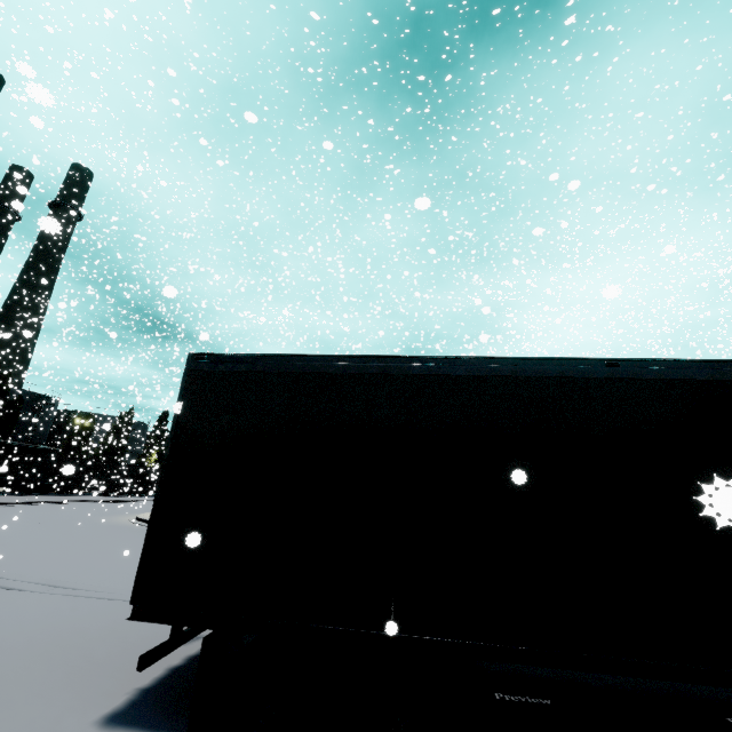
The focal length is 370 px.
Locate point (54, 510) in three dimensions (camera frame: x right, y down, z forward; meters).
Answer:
(-22.99, 10.67, 27.00)

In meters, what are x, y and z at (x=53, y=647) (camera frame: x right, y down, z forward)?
(-4.12, 3.71, 4.82)

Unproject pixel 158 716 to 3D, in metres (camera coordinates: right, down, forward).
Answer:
(-2.01, 3.39, 3.54)

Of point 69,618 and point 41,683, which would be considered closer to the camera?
point 41,683

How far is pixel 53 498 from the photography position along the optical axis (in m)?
35.8

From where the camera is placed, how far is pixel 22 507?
27.9 meters

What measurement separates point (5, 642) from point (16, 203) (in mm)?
5678

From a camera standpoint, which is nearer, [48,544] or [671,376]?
[671,376]

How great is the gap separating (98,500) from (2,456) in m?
10.6

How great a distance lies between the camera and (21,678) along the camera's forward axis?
159 inches

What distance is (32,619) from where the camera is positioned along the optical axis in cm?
574

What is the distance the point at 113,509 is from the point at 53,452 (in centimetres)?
1579

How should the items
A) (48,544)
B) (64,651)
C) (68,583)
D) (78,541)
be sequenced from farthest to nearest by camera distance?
(78,541) → (48,544) → (68,583) → (64,651)

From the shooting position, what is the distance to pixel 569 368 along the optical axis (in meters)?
3.99

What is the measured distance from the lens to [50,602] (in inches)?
258

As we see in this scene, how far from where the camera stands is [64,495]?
41469 mm

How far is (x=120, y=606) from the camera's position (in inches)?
258

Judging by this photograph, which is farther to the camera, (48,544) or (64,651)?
(48,544)

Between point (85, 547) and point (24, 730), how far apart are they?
12.9m

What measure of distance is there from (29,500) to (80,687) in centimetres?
3824

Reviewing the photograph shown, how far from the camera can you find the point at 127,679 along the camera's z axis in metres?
4.17

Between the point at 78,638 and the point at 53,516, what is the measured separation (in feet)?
80.7

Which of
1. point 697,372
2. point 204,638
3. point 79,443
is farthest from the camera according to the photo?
point 79,443
